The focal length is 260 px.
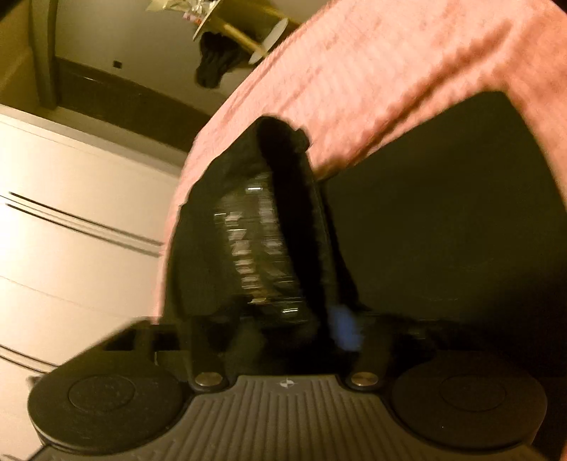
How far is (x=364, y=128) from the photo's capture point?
179 millimetres

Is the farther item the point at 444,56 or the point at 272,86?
the point at 272,86

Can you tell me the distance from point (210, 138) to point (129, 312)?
107.2cm

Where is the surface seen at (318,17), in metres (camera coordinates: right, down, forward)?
(0.046, -0.339, 0.294)

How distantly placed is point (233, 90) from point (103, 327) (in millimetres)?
1647

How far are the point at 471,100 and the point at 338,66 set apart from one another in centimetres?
16.1

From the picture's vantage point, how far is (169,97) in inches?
83.83

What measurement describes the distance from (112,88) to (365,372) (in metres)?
3.002

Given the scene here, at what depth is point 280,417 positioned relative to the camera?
4.7 centimetres

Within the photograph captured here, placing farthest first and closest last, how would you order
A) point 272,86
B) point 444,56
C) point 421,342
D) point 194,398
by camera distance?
point 272,86, point 444,56, point 421,342, point 194,398

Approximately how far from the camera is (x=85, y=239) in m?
1.081

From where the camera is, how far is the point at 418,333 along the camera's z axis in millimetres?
77

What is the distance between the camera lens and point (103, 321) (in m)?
1.061

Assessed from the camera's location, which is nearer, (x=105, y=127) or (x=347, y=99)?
(x=347, y=99)

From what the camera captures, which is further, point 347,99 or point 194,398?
point 347,99

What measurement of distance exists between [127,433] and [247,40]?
1.620 metres

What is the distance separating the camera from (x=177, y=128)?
99.86 inches

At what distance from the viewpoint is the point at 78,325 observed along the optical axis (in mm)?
972

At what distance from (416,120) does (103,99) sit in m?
3.101

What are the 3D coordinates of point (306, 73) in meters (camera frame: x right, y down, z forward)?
(0.023, -0.200, 0.271)

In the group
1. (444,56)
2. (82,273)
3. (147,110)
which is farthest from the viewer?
(147,110)

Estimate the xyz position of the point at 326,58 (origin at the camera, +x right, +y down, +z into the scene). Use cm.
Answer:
(4.4, -20.5, 24.4)

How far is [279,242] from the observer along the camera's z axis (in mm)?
127
